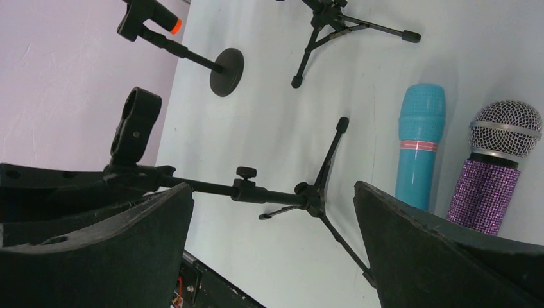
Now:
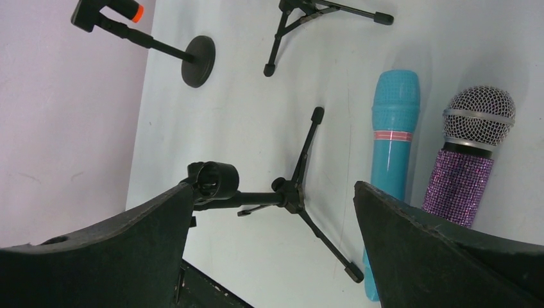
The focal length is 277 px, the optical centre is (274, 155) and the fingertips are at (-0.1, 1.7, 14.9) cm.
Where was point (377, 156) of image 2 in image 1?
[402, 164]
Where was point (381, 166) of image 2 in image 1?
[406, 174]
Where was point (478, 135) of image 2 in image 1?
[505, 146]
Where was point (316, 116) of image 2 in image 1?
[341, 125]
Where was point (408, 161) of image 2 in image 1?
[433, 170]
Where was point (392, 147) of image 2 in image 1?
[417, 157]
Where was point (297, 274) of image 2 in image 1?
[317, 278]
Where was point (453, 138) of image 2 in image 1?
[479, 148]
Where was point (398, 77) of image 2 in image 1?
[425, 91]
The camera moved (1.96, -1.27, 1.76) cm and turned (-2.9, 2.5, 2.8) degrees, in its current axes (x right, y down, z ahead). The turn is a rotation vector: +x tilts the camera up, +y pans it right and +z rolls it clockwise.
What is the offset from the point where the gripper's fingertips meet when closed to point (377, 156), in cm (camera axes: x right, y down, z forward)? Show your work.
Same point in image 1: (402, 164)
Lens distortion: small
With the camera's turn undone = (402, 164) rotated by (2.9, -2.5, -2.8) degrees = (388, 144)
Disparity in y = 144 - 156 = -12 px
Pixels from centre = 144 - 155 = -11 px
Depth = (focal length · move down - pixels from centre · move ahead) / disparity = (277 · (-1.27) - (-11) · 1.76) / (-12) = (-351.79 - (-19.36)) / (-12) = -332.43 / (-12) = 27.7 cm
Right of the camera = (x - centre x) · depth / focal length = (377 - 274) · 27.7 / 277 = 10.3 cm
Down from the camera = (y - centre y) · depth / focal length = (156 - 155) · 27.7 / 277 = 0.1 cm
Offset = (right, down, depth) - fingertips = (10.3, 0.1, 27.7) - (-0.1, 1.7, 14.9) = (10.4, -1.6, 12.8) cm
Between the fingers? no
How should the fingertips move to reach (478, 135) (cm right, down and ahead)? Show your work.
Same point in image 1: (505, 146)
Lens distortion: small
With the camera's turn undone = (505, 146) rotated by (2.9, -2.5, -2.8) degrees = (485, 122)
Disparity in y = 122 - 135 = -13 px
Pixels from centre = 122 - 155 = -33 px
Depth = (focal length · move down - pixels from centre · move ahead) / disparity = (277 · (-1.27) - (-33) · 1.76) / (-13) = (-351.79 - (-58.08)) / (-13) = -293.71 / (-13) = 22.6 cm
Right of the camera ≈ 16.9 cm
Down from the camera ≈ -1.7 cm
Offset = (right, down, depth) - fingertips = (16.9, -1.7, 22.6) - (-0.1, 1.7, 14.9) = (17.0, -3.4, 7.7) cm
Between the fingers? no
